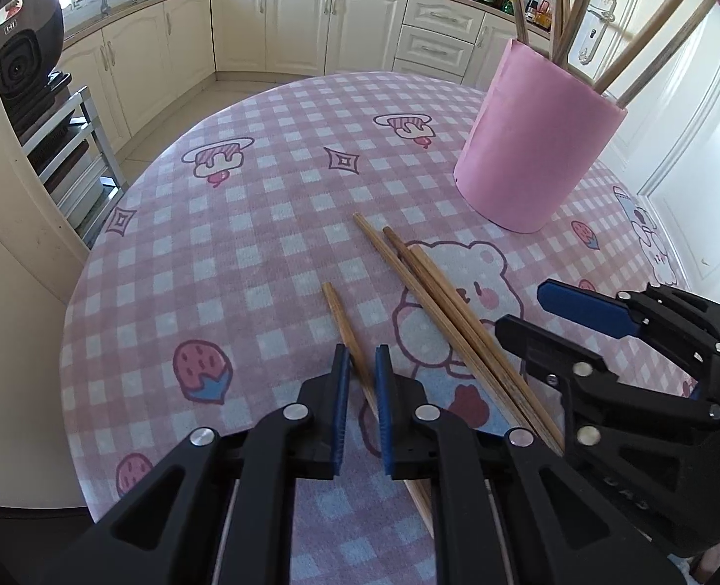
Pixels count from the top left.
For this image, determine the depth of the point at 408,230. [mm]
166 mm
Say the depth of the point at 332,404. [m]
0.085 m
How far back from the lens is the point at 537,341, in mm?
107 mm
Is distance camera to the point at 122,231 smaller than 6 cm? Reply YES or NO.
NO
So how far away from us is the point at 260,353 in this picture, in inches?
4.9 in
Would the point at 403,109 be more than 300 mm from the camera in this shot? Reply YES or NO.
NO
